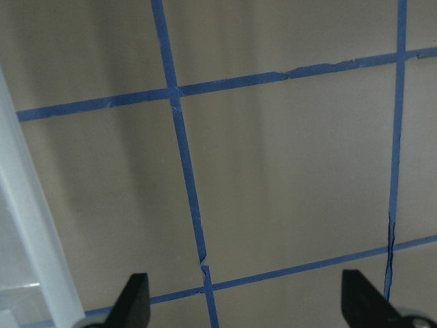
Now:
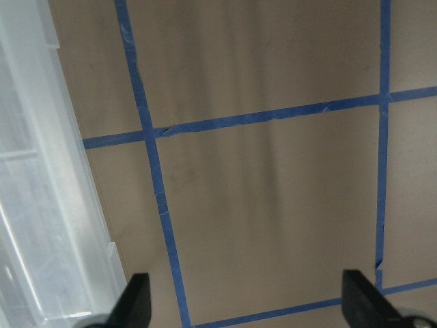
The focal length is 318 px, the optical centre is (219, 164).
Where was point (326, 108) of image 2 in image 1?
[111, 104]
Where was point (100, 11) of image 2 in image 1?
out of view
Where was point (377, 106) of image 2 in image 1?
[167, 101]
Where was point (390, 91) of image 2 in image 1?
[179, 84]
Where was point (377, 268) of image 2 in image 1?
[202, 263]
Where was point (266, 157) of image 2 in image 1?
[54, 155]
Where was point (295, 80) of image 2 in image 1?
[68, 74]
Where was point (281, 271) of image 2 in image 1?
[99, 270]
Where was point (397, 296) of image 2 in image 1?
[231, 291]
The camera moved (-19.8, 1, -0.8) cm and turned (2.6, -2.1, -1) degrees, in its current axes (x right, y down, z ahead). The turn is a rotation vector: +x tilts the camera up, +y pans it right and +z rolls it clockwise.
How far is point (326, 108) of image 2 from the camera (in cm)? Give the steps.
Same point in image 1: (111, 104)
Lens distortion: small
Corrected for the turn = (111, 104) rotated by (-2.6, 2.1, 1) degrees = (126, 118)
Parallax in x = 126 - 326 = -200 px
Pixels from centre = 126 - 219 = -93 px
Depth = (focal length * move right - pixels from centre * move ahead) / parallax = (318 * (-19.8) - (-93) * (-0.8)) / (-200) = (-6296.4 - 74.4) / (-200) = -6370.8 / (-200) = 31.9 cm
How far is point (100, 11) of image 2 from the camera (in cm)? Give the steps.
Same point in image 1: out of view, so can't triangulate
Depth by eye ≈ 27.0 cm
